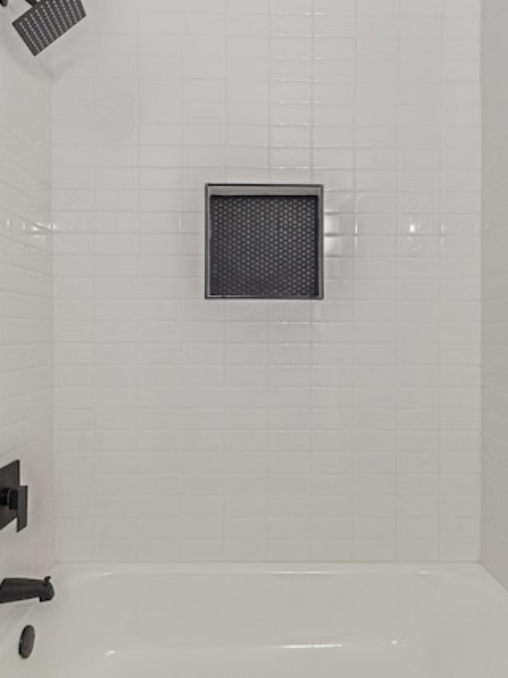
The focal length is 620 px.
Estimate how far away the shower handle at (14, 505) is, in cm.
146.3
